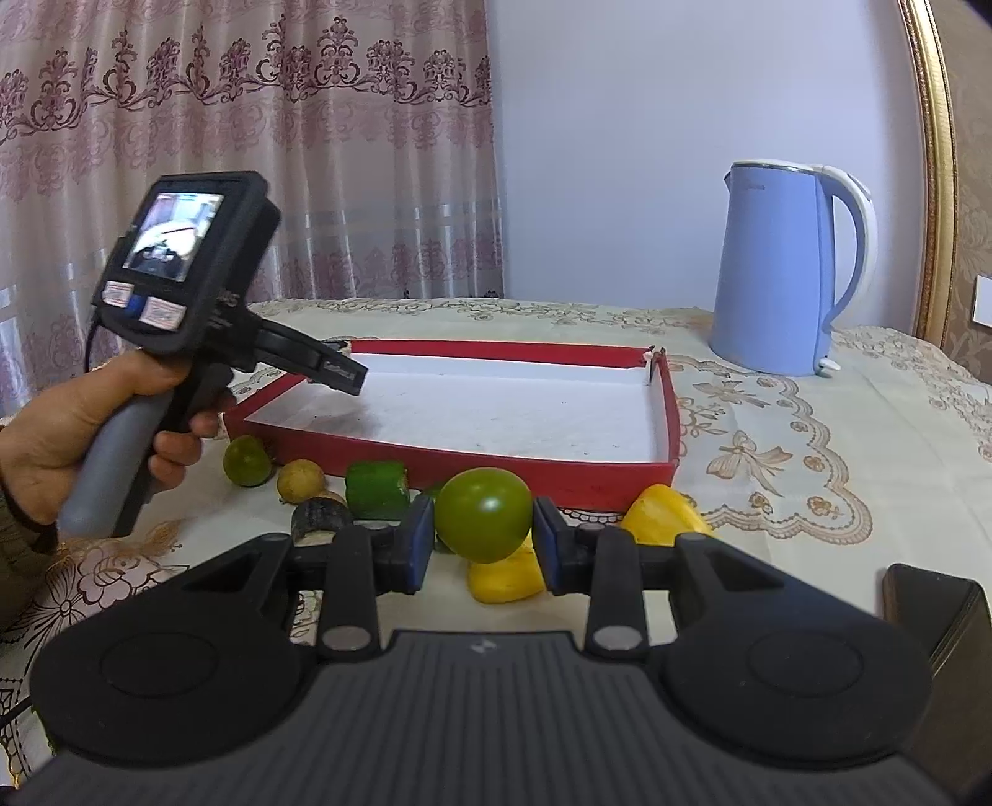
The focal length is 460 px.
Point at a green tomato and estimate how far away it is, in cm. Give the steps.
Location: (483, 510)
Endpoints: (483, 468), (483, 563)
Size in pixels = 563 - 468 = 95 px
Physical size: about 2.9 cm
Distance from the camera = focal length * physical size / size in pixels = 460 * 2.9 / 95 = 14.0 cm
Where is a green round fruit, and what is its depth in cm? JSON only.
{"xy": [246, 460], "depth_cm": 27.2}
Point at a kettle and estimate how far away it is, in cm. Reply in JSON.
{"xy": [776, 309], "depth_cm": 40.6}
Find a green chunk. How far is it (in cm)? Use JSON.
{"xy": [377, 491], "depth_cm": 24.1}
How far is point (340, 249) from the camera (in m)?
1.113
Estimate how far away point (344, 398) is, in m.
0.404
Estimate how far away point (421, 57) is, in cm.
111.1
